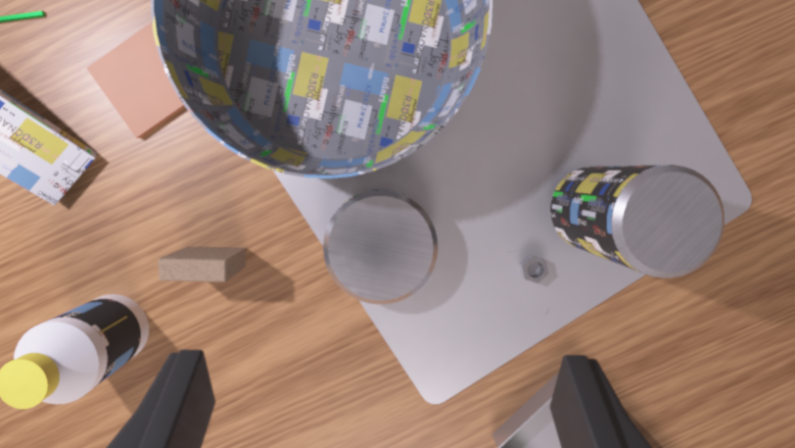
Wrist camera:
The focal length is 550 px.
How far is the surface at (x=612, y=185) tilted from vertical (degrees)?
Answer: 0°
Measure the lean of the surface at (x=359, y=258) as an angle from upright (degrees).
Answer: 90°
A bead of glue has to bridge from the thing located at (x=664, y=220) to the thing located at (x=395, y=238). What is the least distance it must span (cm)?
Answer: 9 cm
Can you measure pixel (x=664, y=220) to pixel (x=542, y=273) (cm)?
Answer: 13 cm
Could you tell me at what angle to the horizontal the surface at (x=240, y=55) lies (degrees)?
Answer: 0°
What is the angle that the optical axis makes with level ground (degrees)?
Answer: 84°
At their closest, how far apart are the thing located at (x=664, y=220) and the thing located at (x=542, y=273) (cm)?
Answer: 2 cm
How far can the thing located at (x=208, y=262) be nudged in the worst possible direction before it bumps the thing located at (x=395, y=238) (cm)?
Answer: 6 cm
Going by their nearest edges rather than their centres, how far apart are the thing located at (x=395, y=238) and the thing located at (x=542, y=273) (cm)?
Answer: 7 cm
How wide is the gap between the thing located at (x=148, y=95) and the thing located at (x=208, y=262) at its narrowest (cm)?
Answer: 9 cm
